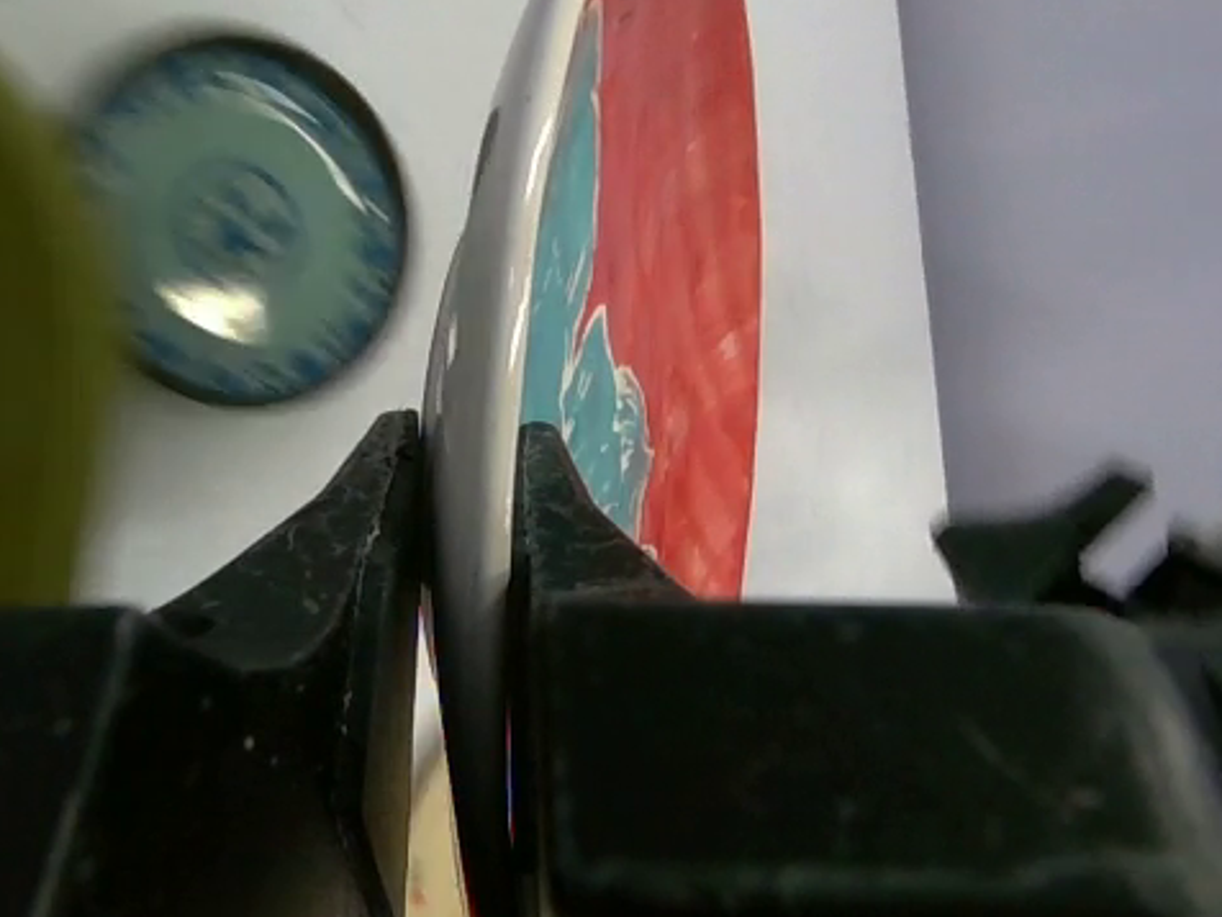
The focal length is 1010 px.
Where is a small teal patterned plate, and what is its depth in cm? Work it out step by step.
Location: (237, 163)
Edge pixels: (203, 42), (305, 392)
Apparent size = sqrt((305 - 203)^2 + (392 - 42)^2) = 365 px
Physical size ≈ 14.3 cm
Depth = focal length * physical size / apparent size = 1010 * 14.3 / 365 = 39.6 cm
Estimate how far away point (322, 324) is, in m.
0.413
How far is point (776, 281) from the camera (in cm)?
64.2
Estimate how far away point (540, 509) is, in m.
0.104
